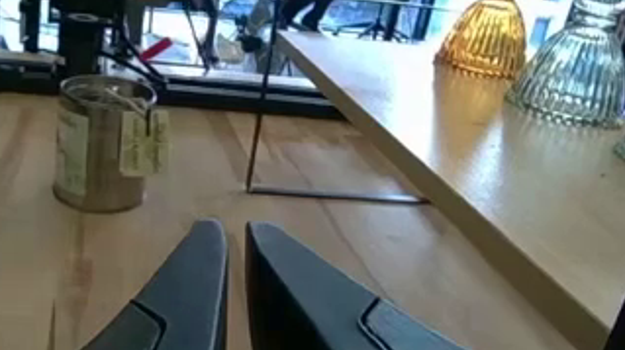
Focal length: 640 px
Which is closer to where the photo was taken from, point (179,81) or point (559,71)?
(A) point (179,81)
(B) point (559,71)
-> (B)
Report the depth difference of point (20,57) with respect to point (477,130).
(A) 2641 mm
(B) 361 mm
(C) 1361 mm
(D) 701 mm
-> (B)
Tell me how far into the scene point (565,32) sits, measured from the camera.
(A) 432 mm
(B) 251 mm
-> (A)
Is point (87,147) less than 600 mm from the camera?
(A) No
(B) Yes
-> (B)
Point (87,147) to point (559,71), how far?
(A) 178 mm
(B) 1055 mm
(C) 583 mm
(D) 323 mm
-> (D)
